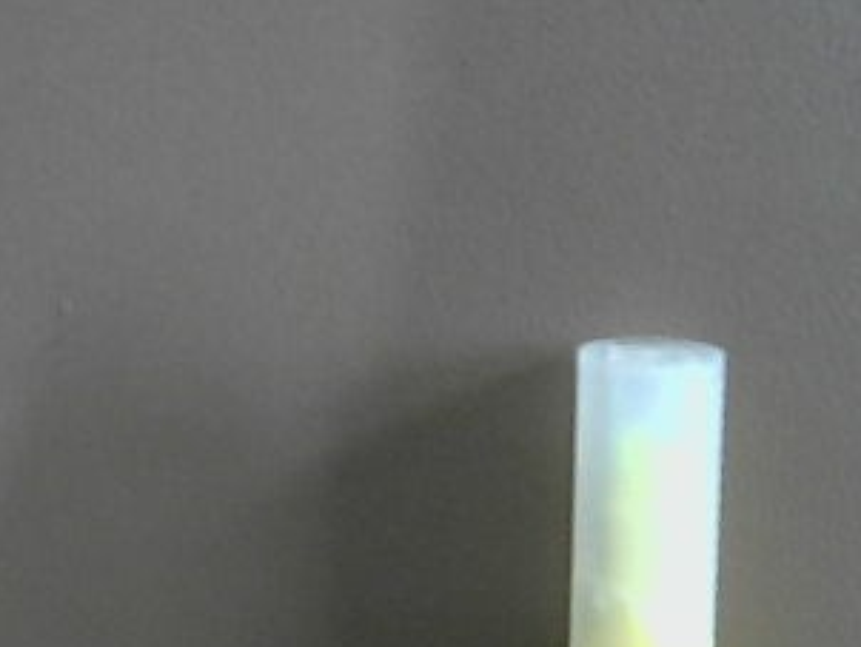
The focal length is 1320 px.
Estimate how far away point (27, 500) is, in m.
0.147
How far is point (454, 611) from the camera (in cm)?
14.9
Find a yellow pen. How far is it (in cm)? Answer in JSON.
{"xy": [645, 394], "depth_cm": 13.8}
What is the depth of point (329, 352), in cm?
14.6
